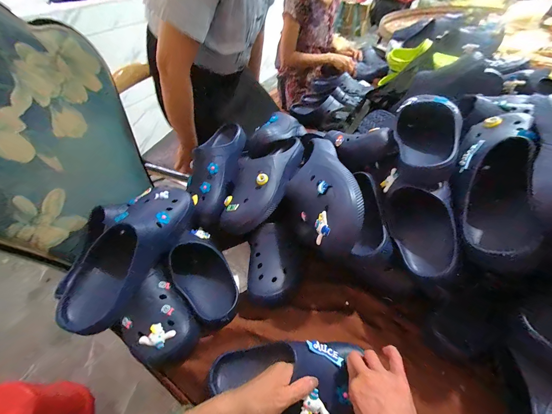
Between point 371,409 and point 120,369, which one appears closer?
point 371,409

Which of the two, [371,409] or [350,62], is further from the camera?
[350,62]

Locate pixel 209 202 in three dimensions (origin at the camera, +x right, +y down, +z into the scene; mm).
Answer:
(-153, -11, 561)

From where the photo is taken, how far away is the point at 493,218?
17.37 inches

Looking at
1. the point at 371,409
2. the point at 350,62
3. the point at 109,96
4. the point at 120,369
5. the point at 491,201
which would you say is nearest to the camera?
the point at 371,409

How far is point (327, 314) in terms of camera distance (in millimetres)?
488

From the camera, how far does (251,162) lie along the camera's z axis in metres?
0.564

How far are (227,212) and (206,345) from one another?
0.256 m

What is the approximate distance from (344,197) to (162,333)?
0.388 m

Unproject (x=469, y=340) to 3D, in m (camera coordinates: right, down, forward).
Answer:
(0.329, 0.228, 0.415)

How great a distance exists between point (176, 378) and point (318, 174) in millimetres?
448

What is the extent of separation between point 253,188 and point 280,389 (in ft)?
1.161

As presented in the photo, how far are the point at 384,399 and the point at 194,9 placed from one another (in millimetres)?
795

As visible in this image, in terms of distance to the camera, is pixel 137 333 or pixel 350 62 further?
pixel 350 62

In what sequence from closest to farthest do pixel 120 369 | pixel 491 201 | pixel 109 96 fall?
pixel 491 201 < pixel 109 96 < pixel 120 369

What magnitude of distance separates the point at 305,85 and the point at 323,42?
216 mm

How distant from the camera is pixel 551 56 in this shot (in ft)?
3.665

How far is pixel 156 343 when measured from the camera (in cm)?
41.0

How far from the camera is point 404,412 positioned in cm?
27.5

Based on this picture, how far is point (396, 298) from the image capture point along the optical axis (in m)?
0.491

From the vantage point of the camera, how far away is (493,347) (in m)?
0.399

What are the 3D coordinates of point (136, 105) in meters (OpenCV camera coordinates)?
(-0.952, -0.691, 1.663)

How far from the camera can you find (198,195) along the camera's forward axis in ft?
1.850
